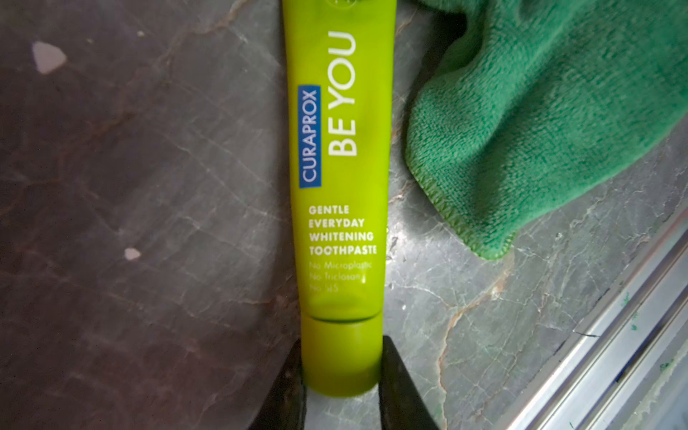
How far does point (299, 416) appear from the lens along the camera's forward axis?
3.17 inches

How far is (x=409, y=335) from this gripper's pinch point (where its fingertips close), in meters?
0.036

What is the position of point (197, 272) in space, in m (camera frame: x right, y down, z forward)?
(-0.054, 0.021, 0.090)

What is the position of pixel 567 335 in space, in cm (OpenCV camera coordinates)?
(12.8, 6.5, 13.7)

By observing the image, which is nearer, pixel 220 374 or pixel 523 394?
pixel 220 374

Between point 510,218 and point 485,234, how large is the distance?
0.034 ft

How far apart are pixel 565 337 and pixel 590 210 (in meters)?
0.069

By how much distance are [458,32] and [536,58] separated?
37 mm

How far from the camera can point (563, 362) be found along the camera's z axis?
137mm

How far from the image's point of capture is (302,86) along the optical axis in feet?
0.270

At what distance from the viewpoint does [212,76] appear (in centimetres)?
8.8

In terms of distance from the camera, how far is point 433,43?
10.7 cm

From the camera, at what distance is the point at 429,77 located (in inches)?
4.23

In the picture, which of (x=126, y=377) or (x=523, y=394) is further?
(x=523, y=394)

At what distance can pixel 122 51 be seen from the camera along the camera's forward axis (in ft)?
0.265

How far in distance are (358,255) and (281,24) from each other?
0.087 m

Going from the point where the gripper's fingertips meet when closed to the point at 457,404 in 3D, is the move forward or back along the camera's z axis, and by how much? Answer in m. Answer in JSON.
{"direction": "forward", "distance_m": 0.026}

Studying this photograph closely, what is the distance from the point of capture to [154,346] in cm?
8.8

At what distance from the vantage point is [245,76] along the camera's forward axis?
9.0 cm

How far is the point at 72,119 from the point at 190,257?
0.182 feet

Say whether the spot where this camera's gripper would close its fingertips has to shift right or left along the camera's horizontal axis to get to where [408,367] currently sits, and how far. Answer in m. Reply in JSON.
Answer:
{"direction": "right", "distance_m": 0.031}

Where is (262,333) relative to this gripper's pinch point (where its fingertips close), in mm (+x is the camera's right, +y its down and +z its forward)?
(-32, -5, 2)

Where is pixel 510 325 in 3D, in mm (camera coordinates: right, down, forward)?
(89, 55, 127)

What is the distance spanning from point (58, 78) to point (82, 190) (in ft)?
0.111

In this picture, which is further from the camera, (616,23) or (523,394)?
(523,394)
